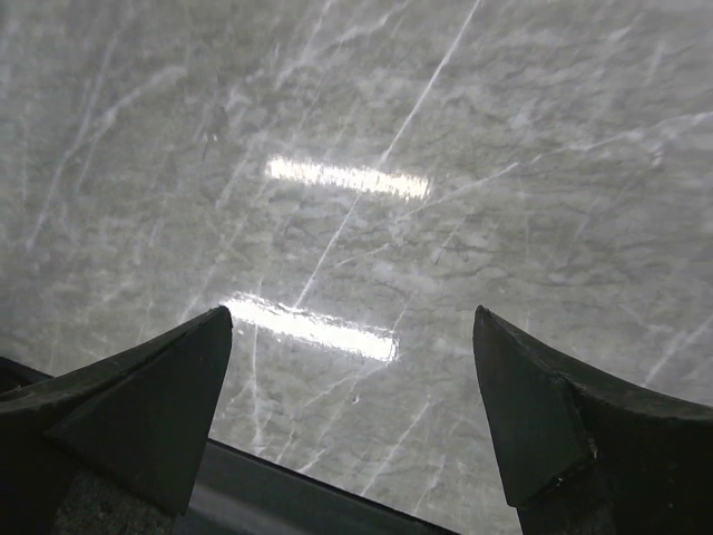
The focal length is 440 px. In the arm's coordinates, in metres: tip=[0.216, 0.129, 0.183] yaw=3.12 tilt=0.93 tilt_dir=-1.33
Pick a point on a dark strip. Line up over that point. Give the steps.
Dark strip: at (302, 480)
Going straight down, the gripper lands at: (439, 292)
Offset right in the image ≈ -0.109 m
Offset up in the image ≈ -0.152 m
Image right, in the arm's axes = (cos(yaw), sin(yaw)) = (cos(3.12), sin(3.12)) = (-1.000, 0.022)
Image up, in the arm's axes = (-sin(yaw), cos(yaw)) = (-0.022, -1.000)
Move = offset right * image right + offset up * image up = -0.109 * (-1.000, 0.022) + (-0.152) * (-0.022, -1.000) = (0.112, 0.150) m
New position = tip + move = (0.216, 0.129) + (0.112, 0.150) = (0.328, 0.279) m
Distance to move = sqrt(0.112^2 + 0.150^2) = 0.187 m
Lined up already (within 0.02 m)? 0.187 >= 0.02, so no
